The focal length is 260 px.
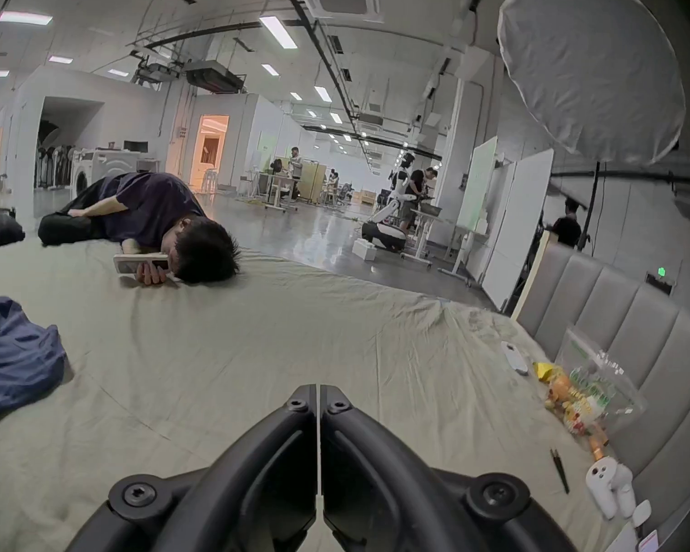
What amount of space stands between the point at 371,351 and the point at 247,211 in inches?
186.39

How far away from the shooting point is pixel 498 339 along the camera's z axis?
72.5 cm

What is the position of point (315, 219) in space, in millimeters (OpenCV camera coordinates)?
(-598, -1158, 5205)

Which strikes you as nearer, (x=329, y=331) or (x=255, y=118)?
(x=329, y=331)

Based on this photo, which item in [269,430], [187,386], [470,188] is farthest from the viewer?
[470,188]

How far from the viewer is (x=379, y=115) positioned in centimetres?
672.5

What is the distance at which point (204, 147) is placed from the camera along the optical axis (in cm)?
621.9

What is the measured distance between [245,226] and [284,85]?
5.512 meters

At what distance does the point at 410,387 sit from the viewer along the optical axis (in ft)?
1.451

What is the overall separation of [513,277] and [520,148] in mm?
4851

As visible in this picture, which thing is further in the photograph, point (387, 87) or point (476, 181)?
point (387, 87)

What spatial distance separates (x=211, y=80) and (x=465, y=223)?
22.610ft

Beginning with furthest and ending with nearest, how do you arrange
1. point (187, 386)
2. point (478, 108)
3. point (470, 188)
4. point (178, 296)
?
point (478, 108), point (470, 188), point (178, 296), point (187, 386)

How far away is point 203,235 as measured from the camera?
617mm

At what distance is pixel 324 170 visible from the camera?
657.8 cm

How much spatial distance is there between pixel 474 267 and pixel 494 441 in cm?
371.7

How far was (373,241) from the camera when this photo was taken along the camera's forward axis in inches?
155.75

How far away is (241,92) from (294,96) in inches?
64.53

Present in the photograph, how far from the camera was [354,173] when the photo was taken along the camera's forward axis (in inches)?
265.77

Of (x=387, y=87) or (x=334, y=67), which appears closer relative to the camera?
(x=334, y=67)

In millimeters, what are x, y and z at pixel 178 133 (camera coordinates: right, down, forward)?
(-4647, -4129, 5615)

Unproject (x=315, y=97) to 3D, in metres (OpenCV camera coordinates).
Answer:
(-0.758, -5.284, 6.457)

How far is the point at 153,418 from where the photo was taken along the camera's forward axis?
233 mm
